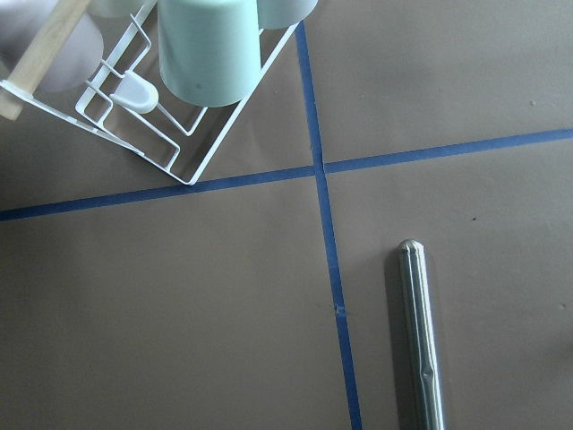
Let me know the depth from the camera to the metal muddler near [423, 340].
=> About 0.372 meters
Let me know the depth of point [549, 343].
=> About 0.385 meters
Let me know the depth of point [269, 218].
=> About 0.394 meters
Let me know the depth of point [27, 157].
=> About 0.402 meters
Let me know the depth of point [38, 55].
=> About 0.231 meters
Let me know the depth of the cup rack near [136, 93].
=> About 0.240 meters
